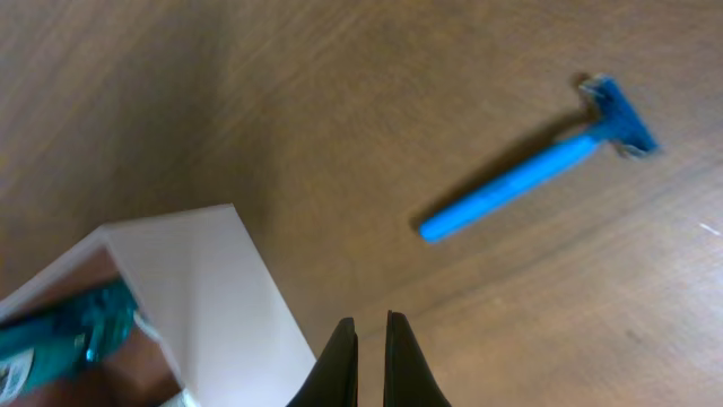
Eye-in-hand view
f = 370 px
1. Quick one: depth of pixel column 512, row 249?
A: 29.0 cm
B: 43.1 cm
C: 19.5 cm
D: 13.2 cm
C
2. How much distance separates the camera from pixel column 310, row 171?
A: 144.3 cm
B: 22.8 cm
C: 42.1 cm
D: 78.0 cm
B
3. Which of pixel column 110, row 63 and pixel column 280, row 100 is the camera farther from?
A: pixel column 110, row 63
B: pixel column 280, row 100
A
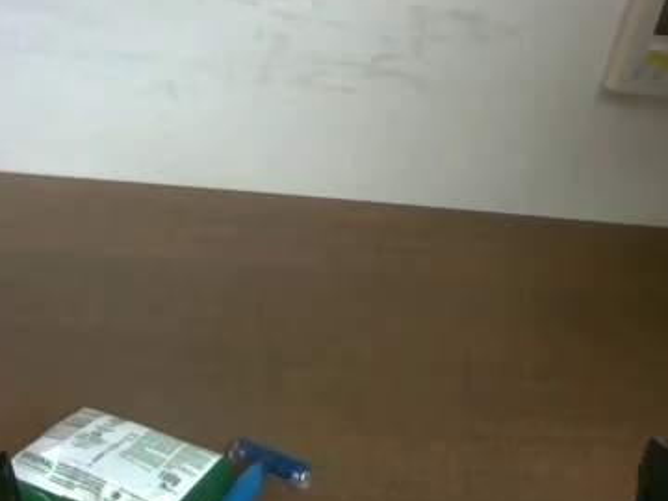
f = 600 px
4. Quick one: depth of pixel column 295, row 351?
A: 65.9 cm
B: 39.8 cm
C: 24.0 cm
B
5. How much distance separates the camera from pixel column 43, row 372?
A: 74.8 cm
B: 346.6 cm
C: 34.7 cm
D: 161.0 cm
C
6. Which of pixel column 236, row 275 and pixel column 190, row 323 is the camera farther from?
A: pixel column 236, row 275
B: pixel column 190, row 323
A
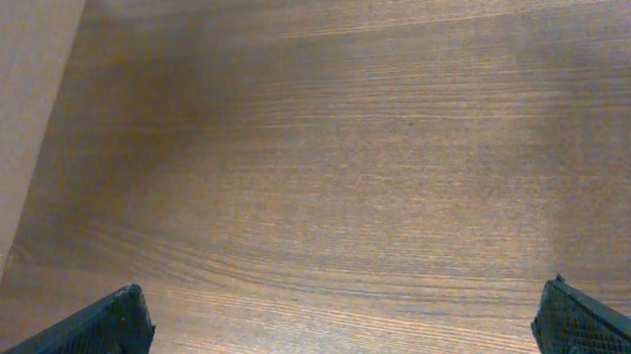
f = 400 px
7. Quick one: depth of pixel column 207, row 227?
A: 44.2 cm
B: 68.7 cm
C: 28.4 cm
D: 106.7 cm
A
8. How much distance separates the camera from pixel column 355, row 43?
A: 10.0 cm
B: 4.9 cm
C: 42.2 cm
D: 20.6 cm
C
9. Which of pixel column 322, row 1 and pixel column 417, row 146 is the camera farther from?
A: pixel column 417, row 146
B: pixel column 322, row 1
B
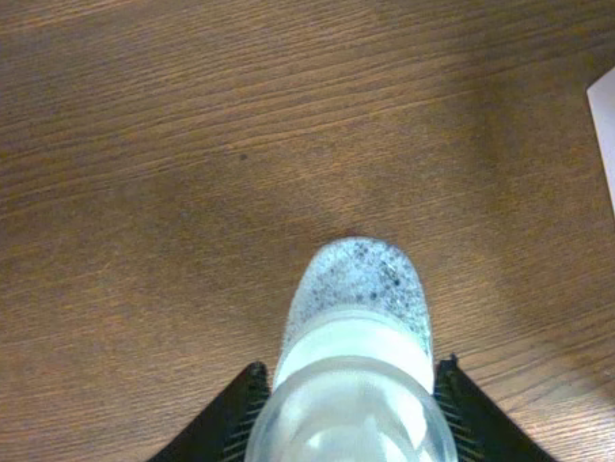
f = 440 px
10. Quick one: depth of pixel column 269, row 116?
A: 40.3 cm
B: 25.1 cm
B
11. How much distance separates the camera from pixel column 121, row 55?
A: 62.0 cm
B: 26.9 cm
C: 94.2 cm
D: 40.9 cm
B
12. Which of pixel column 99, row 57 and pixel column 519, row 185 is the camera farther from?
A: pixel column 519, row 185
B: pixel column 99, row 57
B
